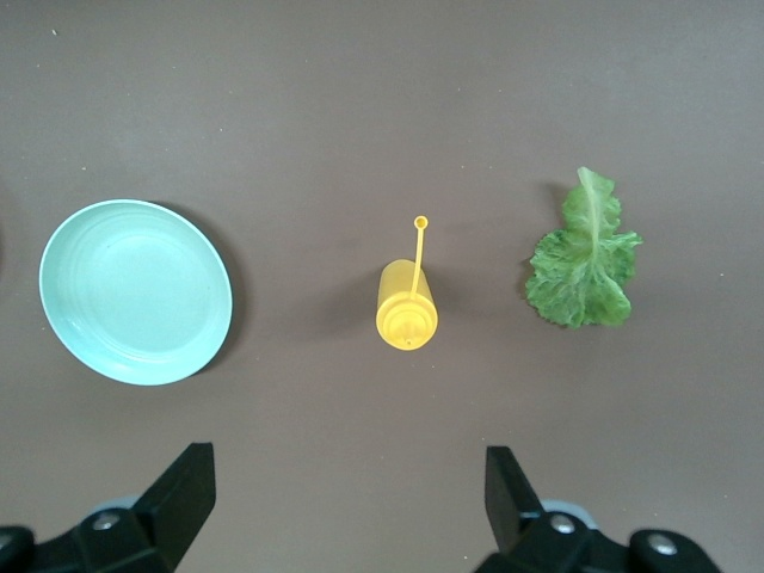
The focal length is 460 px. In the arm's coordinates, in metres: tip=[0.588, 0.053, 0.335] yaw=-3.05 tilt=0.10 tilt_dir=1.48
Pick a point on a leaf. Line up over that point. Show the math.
Leaf: at (581, 262)
Spot straight below the gripper: (375, 288)
Error right in the image ~ 0.209 m
Error up in the image ~ 0.017 m
Image right, in the arm's axes = (cos(yaw), sin(yaw)) = (cos(-3.05), sin(-3.05)) = (-0.996, -0.091)
Image up, in the arm's axes = (-sin(yaw), cos(yaw)) = (0.091, -0.996)
Move = error right * image right + error up * image up = 0.209 * (-0.996, -0.091) + 0.017 * (0.091, -0.996) = (-0.207, -0.036) m
Target = tip + move = (0.588, 0.053) + (-0.207, -0.036) = (0.381, 0.017) m
Distance to move = sqrt((-0.207)**2 + (-0.036)**2) = 0.210 m
Already lined up (within 0.02 m)? 0.210 >= 0.02, so no
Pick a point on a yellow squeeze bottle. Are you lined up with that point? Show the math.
Yellow squeeze bottle: at (407, 313)
Spot straight below the gripper: (375, 288)
Error right in the image ~ 0.026 m
Error up in the image ~ 0.002 m
Image right, in the arm's axes = (cos(yaw), sin(yaw)) = (cos(-3.05), sin(-3.05)) = (-0.996, -0.091)
Image up, in the arm's axes = (-sin(yaw), cos(yaw)) = (0.091, -0.996)
Move = error right * image right + error up * image up = 0.026 * (-0.996, -0.091) + 0.002 * (0.091, -0.996) = (-0.026, -0.004) m
Target = tip + move = (0.588, 0.053) + (-0.026, -0.004) = (0.562, 0.049) m
Distance to move = sqrt((-0.026)**2 + (-0.004)**2) = 0.026 m
Lined up (within 0.02 m)? 0.026 >= 0.02, so no
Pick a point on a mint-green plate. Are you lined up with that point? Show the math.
Mint-green plate: at (136, 285)
Spot straight below the gripper: (375, 288)
Error right in the image ~ -0.257 m
Error up in the image ~ -0.004 m
Image right, in the arm's axes = (cos(yaw), sin(yaw)) = (cos(-3.05), sin(-3.05)) = (-0.996, -0.091)
Image up, in the arm's axes = (-sin(yaw), cos(yaw)) = (0.091, -0.996)
Move = error right * image right + error up * image up = -0.257 * (-0.996, -0.091) + (-0.004) * (0.091, -0.996) = (0.256, 0.027) m
Target = tip + move = (0.588, 0.053) + (0.256, 0.027) = (0.844, 0.080) m
Distance to move = sqrt(0.256**2 + 0.027**2) = 0.257 m
Lined up (within 0.02 m)? 0.257 >= 0.02, so no
